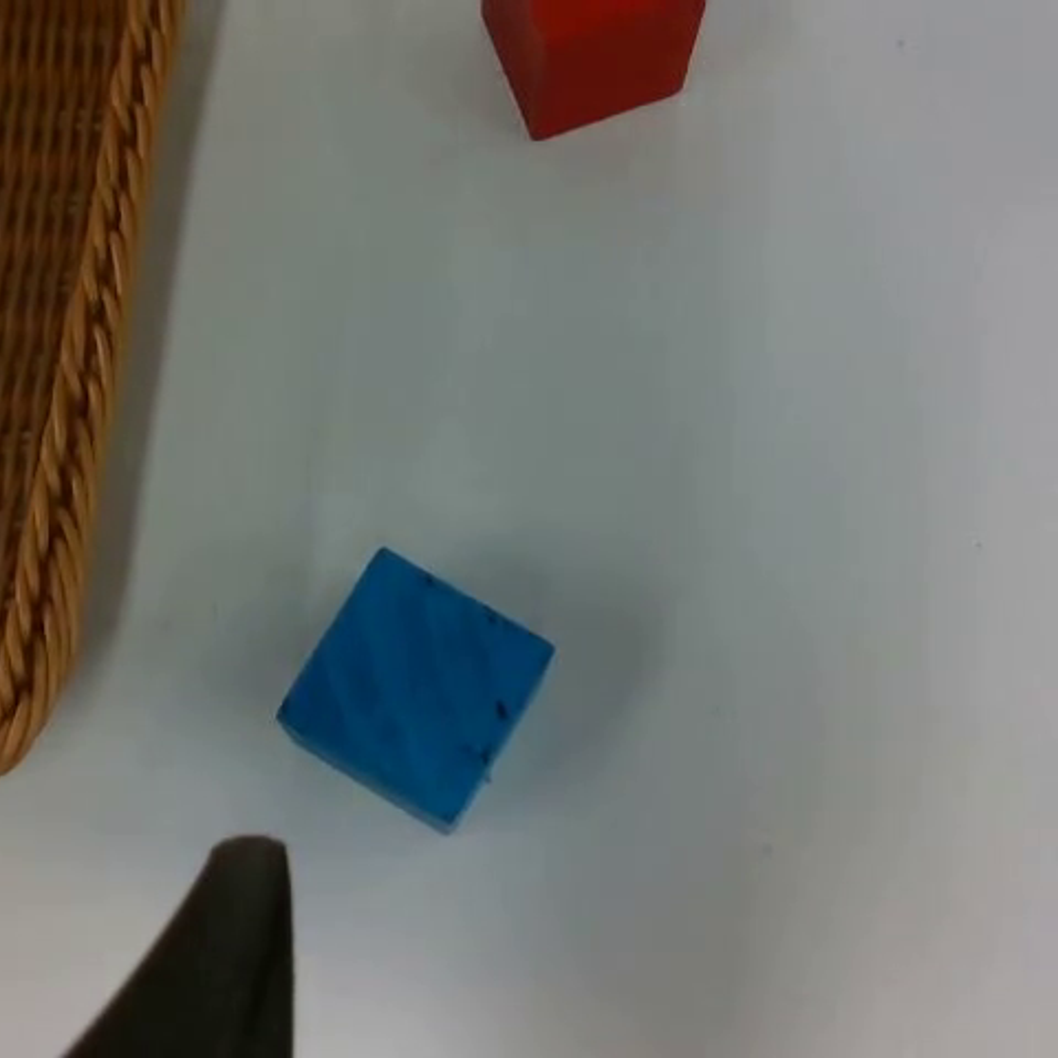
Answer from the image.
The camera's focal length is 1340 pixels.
Width-wise, the blue cube at 417,691 comes in at 0.050 m.
Along the camera's viewing axis, the blue cube at 417,691 is 0.319 m out.
The blue cube at 417,691 and the red cube at 594,58 are 0.188 m apart.
